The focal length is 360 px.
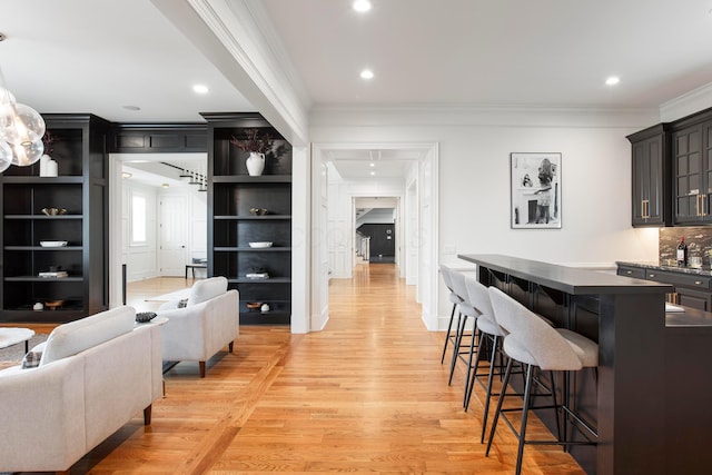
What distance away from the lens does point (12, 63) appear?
3488mm

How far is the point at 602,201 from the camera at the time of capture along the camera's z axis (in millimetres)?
4770

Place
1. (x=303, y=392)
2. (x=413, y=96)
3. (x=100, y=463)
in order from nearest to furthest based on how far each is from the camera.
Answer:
(x=100, y=463)
(x=303, y=392)
(x=413, y=96)

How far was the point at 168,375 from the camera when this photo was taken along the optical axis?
3330mm

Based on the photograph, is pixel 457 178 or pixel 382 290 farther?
pixel 382 290

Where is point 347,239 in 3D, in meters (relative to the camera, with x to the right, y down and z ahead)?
(-0.23, 0.06, 9.87)

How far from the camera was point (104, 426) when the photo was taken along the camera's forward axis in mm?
1989

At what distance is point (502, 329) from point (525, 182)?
10.6ft

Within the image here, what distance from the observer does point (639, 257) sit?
15.6 ft

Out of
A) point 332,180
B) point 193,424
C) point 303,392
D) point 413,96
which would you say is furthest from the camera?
point 332,180

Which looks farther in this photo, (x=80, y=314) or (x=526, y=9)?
(x=80, y=314)

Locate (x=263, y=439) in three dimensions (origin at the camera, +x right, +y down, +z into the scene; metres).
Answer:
(-0.60, 1.30, 2.29)

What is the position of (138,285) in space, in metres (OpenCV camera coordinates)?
(-5.64, 1.24, 9.26)

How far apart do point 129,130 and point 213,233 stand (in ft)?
7.08

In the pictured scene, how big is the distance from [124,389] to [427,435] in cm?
191

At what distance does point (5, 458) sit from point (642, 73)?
19.2 ft

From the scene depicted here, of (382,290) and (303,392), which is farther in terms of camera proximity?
(382,290)

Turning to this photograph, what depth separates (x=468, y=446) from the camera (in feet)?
7.26

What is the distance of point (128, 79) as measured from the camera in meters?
3.86

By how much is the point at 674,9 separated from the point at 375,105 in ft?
9.65

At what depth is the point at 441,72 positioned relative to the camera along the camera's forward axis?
12.5ft

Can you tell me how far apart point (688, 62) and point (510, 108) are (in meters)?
1.73

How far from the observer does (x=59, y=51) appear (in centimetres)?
327
